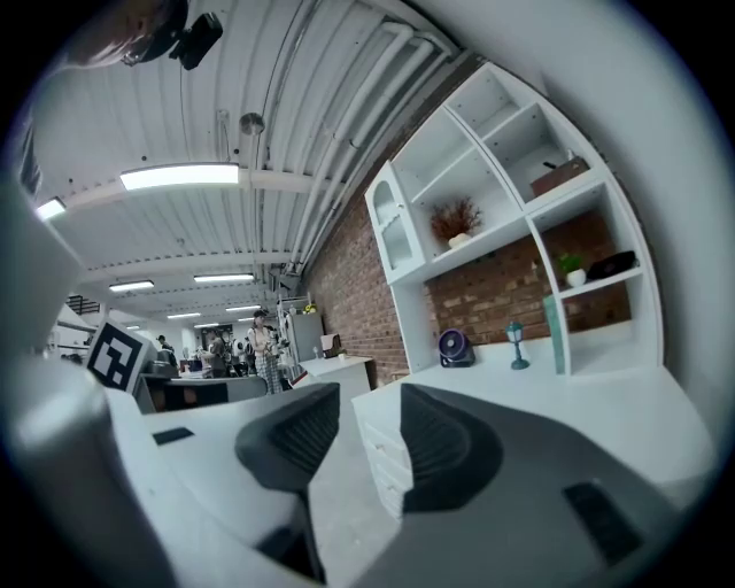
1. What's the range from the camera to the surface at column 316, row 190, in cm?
Roughly 160.2 cm.
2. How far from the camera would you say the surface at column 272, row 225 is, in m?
Maybe 2.490 m.
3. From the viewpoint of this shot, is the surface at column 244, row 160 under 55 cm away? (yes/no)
No.
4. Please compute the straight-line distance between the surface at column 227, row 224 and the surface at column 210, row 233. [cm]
39.5 cm
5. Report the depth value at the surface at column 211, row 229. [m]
2.031 m.
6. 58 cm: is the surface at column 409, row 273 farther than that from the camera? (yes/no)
Yes.
